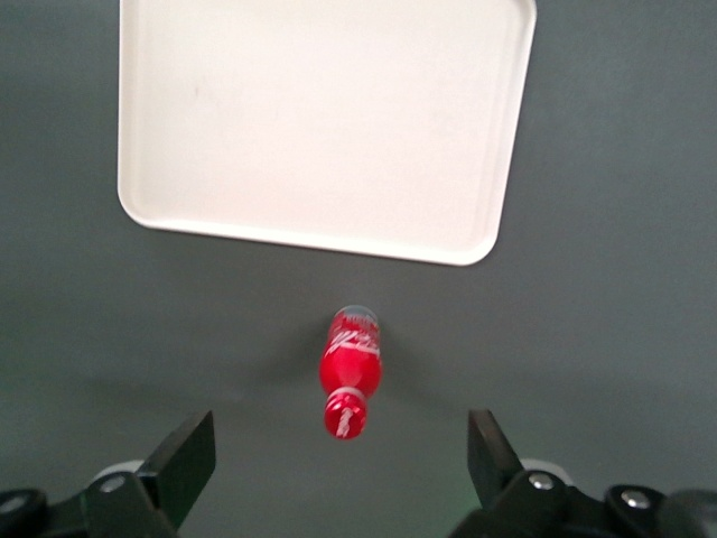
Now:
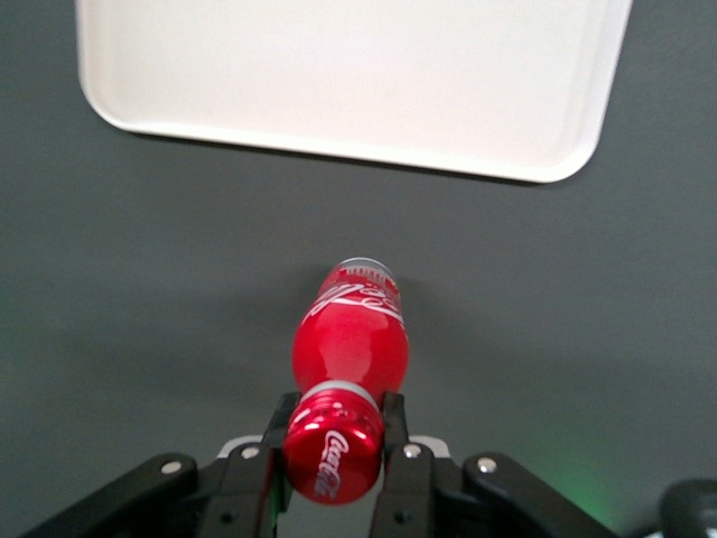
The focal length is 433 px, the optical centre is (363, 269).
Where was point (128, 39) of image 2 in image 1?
[153, 162]
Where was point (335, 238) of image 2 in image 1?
[308, 305]
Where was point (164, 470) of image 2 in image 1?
on the gripper
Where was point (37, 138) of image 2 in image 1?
[80, 231]
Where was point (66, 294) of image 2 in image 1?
[96, 349]
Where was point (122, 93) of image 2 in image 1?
[147, 199]
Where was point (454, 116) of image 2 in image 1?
[394, 217]
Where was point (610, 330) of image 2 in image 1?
[516, 370]
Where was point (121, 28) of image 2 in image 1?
[149, 154]
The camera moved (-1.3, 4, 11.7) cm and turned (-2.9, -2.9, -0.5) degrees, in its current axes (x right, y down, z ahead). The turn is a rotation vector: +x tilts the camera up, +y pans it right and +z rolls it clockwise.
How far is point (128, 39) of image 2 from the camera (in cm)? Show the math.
In image 1: (153, 162)
Lens distortion: small
With the camera's turn undone = (153, 162) rotated by (2.9, 2.9, 0.5) degrees = (178, 139)
Disparity in y = 139 - 39 = 100 px
Pixels from centre = 139 - 269 = -130 px
Depth = (focal length * move down - pixels from centre * move ahead) / disparity = (433 * 4 - (-130) * 11.7) / 100 = (1732 - (-1521)) / 100 = 3253 / 100 = 32.5 cm
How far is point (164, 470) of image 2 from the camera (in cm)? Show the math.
In image 1: it moves with the camera, so can't triangulate
Estimated depth: about 10.3 cm
